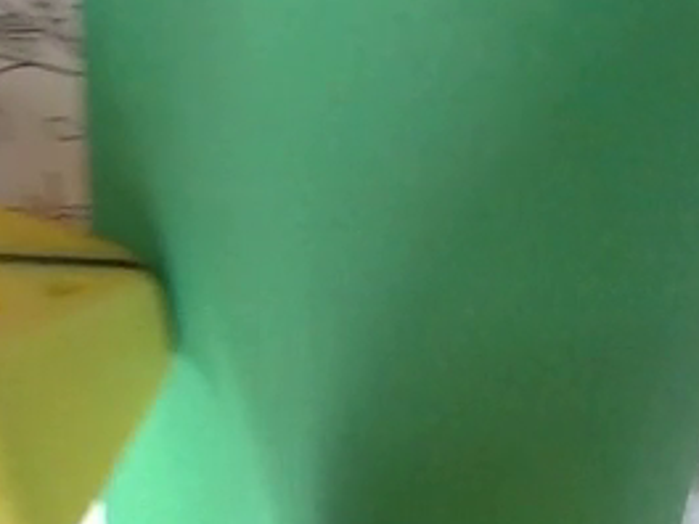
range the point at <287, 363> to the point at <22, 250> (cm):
3.6
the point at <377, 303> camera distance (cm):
11.0
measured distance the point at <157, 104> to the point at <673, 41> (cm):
6.1
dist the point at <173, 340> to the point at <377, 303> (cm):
3.8
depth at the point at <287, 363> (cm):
12.2
